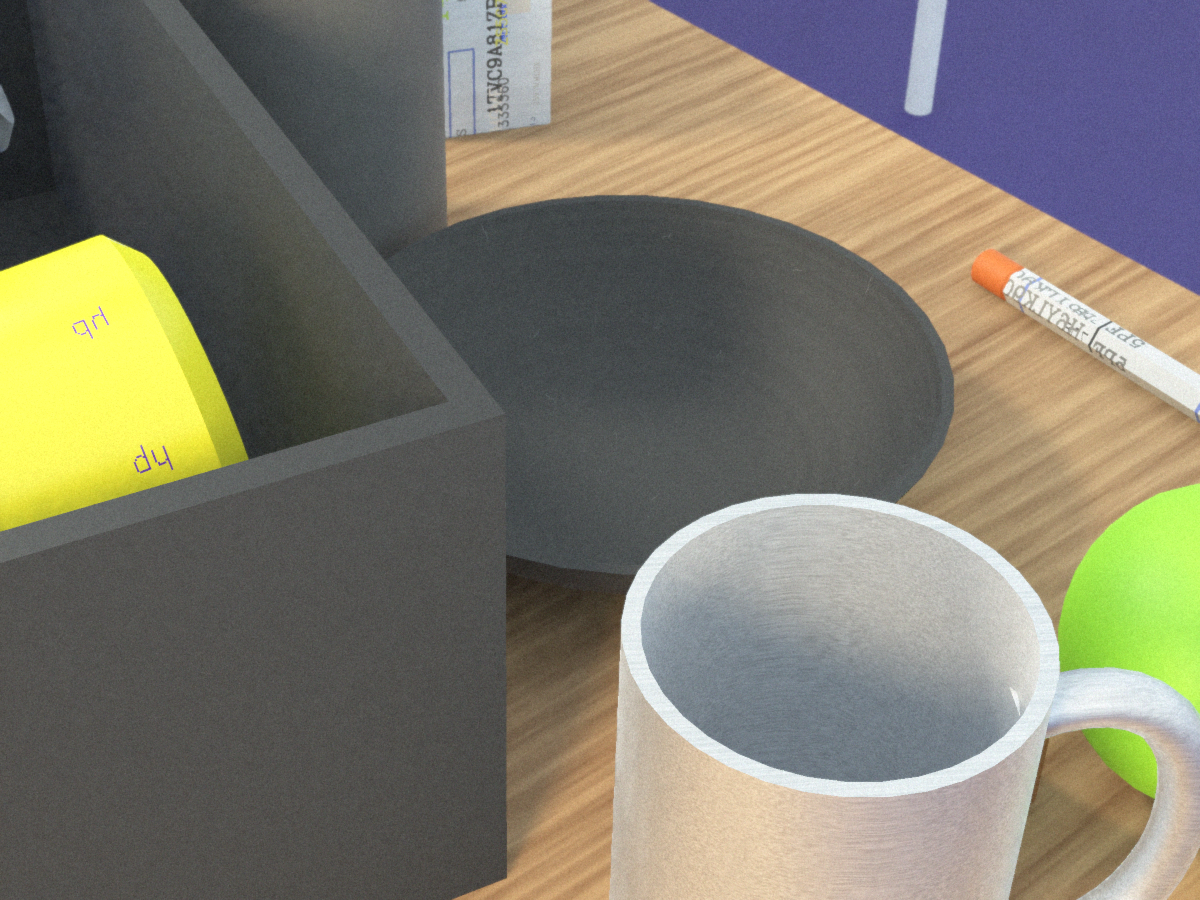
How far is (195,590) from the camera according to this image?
1.131ft

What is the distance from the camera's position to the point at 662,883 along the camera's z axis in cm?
33.8

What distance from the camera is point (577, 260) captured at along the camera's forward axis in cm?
57.0

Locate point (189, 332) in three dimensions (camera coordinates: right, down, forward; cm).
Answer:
(-7.5, -2.2, 38.6)

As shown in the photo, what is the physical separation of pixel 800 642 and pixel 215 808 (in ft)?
0.36

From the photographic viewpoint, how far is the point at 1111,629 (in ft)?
1.38

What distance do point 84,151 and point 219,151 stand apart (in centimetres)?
14.1

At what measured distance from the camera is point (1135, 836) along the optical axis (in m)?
0.44

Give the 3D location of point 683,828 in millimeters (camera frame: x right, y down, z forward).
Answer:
(13, 59, 326)

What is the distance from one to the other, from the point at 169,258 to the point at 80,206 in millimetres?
96

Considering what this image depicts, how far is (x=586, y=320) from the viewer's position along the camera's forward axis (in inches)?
22.34

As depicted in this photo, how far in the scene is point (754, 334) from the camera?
56.1cm

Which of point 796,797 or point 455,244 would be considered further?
point 455,244

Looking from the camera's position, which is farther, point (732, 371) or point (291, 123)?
point (732, 371)

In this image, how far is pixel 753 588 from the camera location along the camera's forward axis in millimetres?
367

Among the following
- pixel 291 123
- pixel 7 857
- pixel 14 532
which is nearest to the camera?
pixel 14 532

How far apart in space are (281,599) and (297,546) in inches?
0.44

